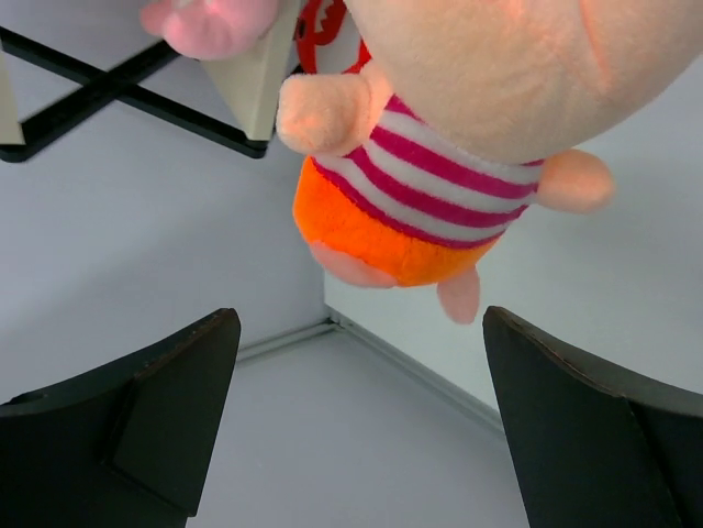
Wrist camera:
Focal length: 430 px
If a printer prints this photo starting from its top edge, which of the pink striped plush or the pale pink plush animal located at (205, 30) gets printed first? the pale pink plush animal
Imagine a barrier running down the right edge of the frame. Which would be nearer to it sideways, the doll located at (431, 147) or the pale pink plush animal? the doll
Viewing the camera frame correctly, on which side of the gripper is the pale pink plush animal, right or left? left
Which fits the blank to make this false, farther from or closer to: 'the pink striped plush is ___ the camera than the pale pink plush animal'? farther from
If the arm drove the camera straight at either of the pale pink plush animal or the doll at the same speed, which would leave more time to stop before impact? the pale pink plush animal
